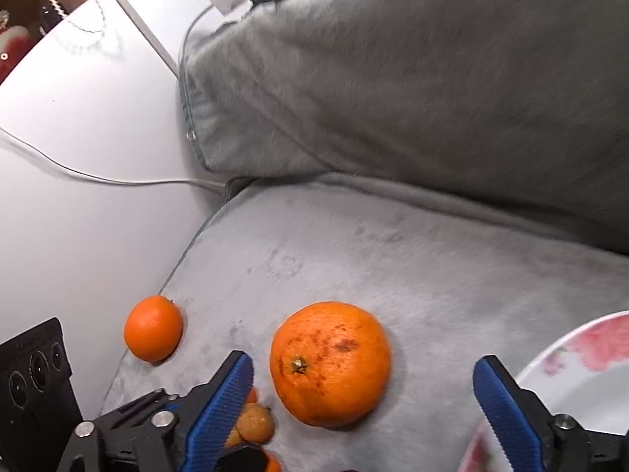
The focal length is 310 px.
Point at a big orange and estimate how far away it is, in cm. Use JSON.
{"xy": [330, 363], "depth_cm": 14.3}
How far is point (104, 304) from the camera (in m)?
0.299
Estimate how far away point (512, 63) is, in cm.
10.2
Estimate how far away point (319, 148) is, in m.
0.277
